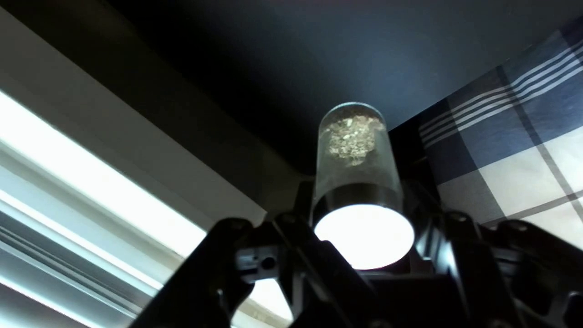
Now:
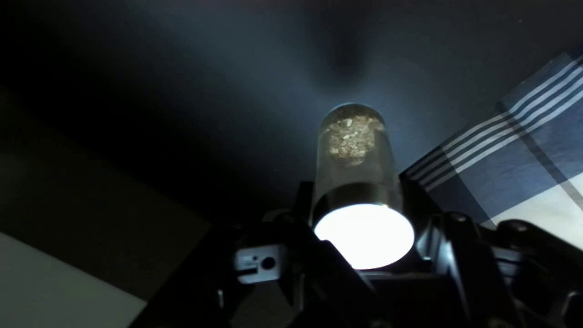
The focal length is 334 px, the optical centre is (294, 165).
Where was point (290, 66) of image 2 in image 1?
[338, 30]
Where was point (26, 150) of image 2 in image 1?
[151, 71]
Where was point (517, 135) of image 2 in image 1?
[512, 105]
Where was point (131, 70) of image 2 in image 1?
[225, 21]
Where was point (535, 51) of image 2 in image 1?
[519, 37]
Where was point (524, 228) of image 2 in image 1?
on the gripper
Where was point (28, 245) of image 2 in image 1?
[162, 130]
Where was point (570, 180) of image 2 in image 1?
[544, 143]
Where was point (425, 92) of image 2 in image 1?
[434, 59]
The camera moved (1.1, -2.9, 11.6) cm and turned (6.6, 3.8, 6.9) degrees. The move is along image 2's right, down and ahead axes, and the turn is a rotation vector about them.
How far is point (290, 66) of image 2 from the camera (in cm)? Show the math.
Match in image 1: (338, 30)
Lens distortion: small
Corrected for the turn = (338, 30) rotated by (-6.6, -3.8, -6.9) degrees = (301, 71)
Disparity in x = 301 - 290 = 11 px
Pixels from centre = 301 - 294 = 7 px
Depth = (focal length * move right - pixels from centre * move ahead) / disparity = (334 * 1.1 - 7 * 11.6) / 11 = (367.4 - 81.2) / 11 = 286.2 / 11 = 26.0 cm
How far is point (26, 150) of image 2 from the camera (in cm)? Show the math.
Match in image 1: (151, 71)
Lens distortion: small
Corrected for the turn = (151, 71) rotated by (-6.6, -3.8, -6.9) degrees = (119, 128)
Disparity in x = 119 - 26 = 93 px
Pixels from centre = 119 - 294 = -175 px
Depth = (focal length * move right - pixels from centre * move ahead) / disparity = (334 * 1.1 - (-175) * 11.6) / 93 = (367.4 - (-2030)) / 93 = 2397.4 / 93 = 25.8 cm
